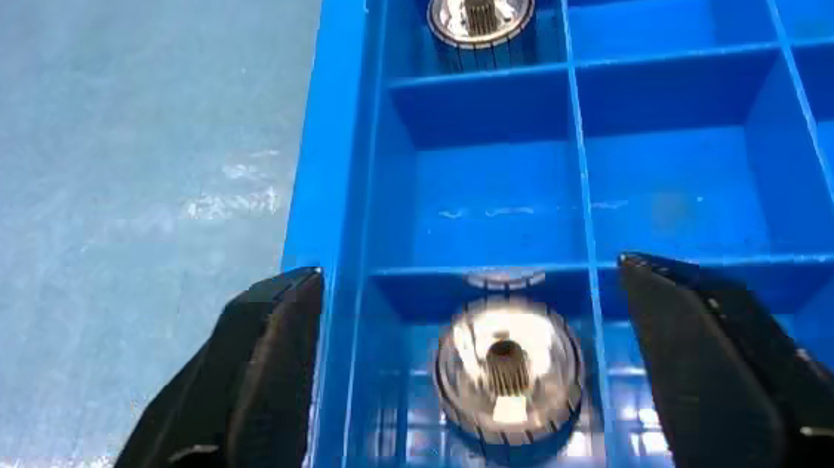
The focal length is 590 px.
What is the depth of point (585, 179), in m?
0.16
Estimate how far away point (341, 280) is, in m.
0.13
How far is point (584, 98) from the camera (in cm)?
17.9
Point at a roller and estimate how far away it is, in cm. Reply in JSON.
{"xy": [510, 381], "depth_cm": 14.0}
